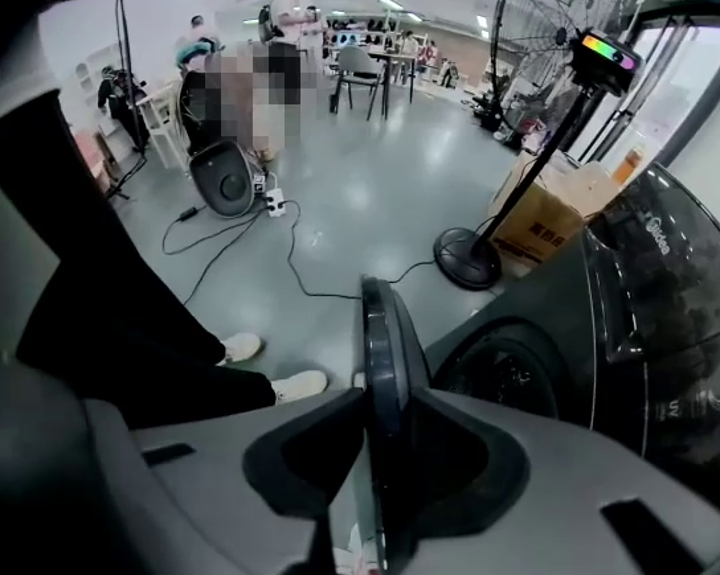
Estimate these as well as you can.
> Estimate the distance that separates the surface at (455, 208) and the surface at (242, 238). I need it in metres.
about 1.344 metres
> Distance from camera to the surface at (571, 258): does it exceed 0.1 metres? Reply YES or NO.
YES
> Is the surface at (242, 238) less than 0.7 metres away from where the picture was taken? Reply YES or NO.
NO
> the surface at (364, 150) further than 0.6 metres from cam
Reply YES or NO.
YES
> Is the surface at (316, 302) further back in the scene than the surface at (536, 279)? Reply YES or NO.
YES
